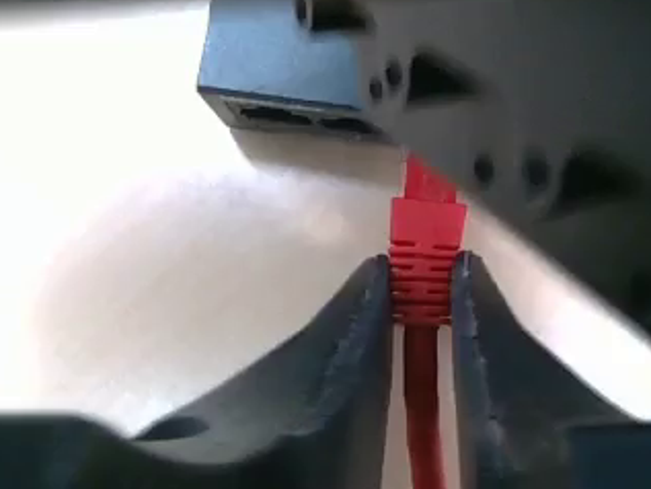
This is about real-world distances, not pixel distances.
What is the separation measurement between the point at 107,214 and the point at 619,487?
14.3 cm

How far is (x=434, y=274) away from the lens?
0.143 metres

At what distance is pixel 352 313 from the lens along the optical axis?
0.115 metres

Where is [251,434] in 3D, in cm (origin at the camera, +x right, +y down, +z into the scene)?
(-0.6, 1.7, 7.5)

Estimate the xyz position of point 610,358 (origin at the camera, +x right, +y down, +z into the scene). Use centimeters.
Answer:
(5.5, 2.2, 15.2)

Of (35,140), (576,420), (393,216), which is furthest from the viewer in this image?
(35,140)

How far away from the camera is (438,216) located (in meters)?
0.145

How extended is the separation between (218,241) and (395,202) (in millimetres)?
36

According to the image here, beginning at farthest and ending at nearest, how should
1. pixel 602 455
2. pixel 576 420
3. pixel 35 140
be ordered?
pixel 35 140, pixel 576 420, pixel 602 455

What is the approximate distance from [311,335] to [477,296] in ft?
0.090

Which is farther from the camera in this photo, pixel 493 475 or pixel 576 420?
pixel 576 420

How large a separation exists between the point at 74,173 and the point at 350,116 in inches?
2.32

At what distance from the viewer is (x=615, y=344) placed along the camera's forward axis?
153mm

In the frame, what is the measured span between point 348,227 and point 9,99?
7.2cm

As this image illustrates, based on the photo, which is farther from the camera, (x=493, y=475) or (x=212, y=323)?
(x=212, y=323)

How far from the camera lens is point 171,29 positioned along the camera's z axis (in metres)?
0.167

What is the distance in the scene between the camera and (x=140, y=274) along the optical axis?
0.162 meters

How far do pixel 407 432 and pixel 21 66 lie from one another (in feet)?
0.341

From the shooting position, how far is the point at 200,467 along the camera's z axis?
45mm

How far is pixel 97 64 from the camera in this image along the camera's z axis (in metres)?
0.168

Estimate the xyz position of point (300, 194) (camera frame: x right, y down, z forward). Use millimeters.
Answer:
(-4, -10, 161)

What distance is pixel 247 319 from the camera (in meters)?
0.159

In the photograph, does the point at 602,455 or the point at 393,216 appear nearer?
the point at 602,455
